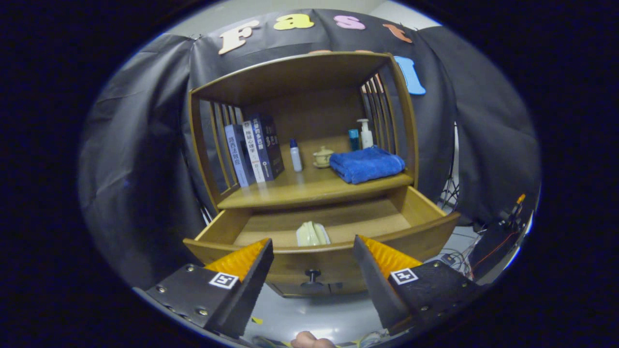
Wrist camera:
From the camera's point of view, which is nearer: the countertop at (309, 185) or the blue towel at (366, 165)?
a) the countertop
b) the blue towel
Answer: b
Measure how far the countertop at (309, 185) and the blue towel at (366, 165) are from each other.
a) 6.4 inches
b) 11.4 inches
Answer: a
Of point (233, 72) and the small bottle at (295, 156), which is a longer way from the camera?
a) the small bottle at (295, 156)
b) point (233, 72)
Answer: a
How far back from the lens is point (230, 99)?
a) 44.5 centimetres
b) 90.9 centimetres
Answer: a
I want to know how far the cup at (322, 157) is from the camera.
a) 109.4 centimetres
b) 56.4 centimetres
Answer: b
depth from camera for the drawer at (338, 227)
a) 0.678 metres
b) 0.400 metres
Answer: b
